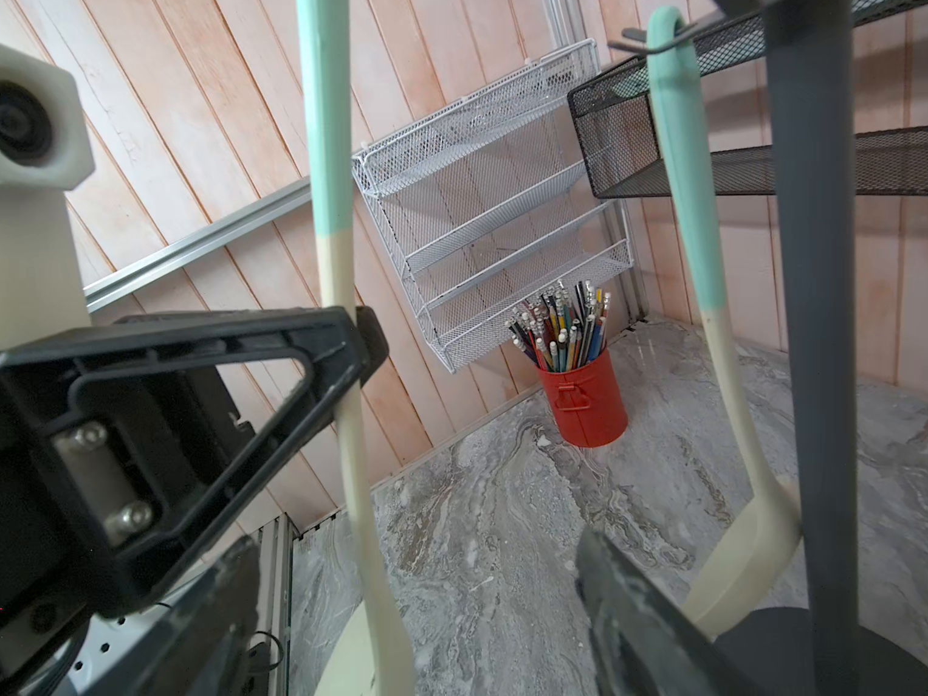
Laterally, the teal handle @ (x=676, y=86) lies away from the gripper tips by 3.4 inches to the right.
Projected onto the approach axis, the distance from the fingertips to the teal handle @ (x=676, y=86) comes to 3.9 inches.
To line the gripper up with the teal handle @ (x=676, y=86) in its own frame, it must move 3.7 inches up.
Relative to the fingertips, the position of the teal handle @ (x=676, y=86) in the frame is higher.
